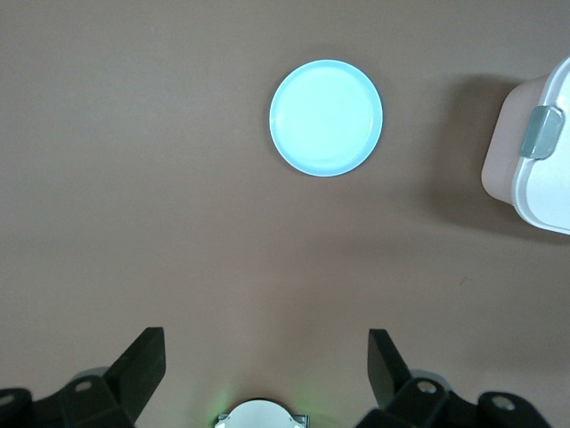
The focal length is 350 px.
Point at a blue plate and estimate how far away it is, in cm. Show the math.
Location: (326, 119)
Edges: (325, 60), (325, 176)
Apparent size = 176 - 60 = 116 px
Real size ~ 18.6 cm
Depth = focal length * real size / apparent size = 350 * 18.6 / 116 = 56.1 cm
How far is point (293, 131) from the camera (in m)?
0.59
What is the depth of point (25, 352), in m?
0.69
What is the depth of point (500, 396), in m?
0.10
